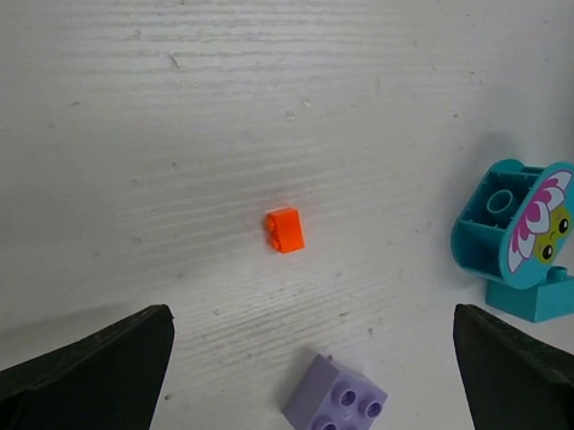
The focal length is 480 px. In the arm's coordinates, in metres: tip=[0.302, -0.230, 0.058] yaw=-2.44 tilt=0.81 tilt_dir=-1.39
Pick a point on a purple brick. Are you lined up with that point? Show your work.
Purple brick: pixel (333, 407)
Spot straight below the gripper: (259, 283)
Error right in the image: about 0.024 m
Error up in the image: about -0.053 m
Image right, in the arm's axes = (cos(yaw), sin(yaw)) = (cos(-2.44), sin(-2.44)) = (-0.764, -0.645)
Image up, in the arm's axes = (-sin(yaw), cos(yaw)) = (0.645, -0.764)
Move = error right * image right + error up * image up = 0.024 * (-0.764, -0.645) + (-0.053) * (0.645, -0.764) = (-0.053, 0.025) m
Goal = tip + move = (0.302, -0.230) + (-0.053, 0.025) = (0.249, -0.205) m
Distance to move = sqrt((-0.053)^2 + 0.025^2) = 0.059 m
Lined up (within 0.02 m)? 0.059 >= 0.02, so no
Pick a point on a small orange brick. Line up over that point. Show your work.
Small orange brick: pixel (282, 223)
Spot straight below the gripper: (259, 283)
Error right in the image: about 0.008 m
Error up in the image: about 0.025 m
Image right, in the arm's axes = (cos(yaw), sin(yaw)) = (cos(-2.44), sin(-2.44)) = (-0.764, -0.645)
Image up, in the arm's axes = (-sin(yaw), cos(yaw)) = (0.645, -0.764)
Move = error right * image right + error up * image up = 0.008 * (-0.764, -0.645) + 0.025 * (0.645, -0.764) = (0.010, -0.024) m
Goal = tip + move = (0.302, -0.230) + (0.010, -0.024) = (0.312, -0.254) m
Distance to move = sqrt(0.010^2 + (-0.024)^2) = 0.026 m
Lined up already (within 0.02 m)? 0.026 >= 0.02, so no
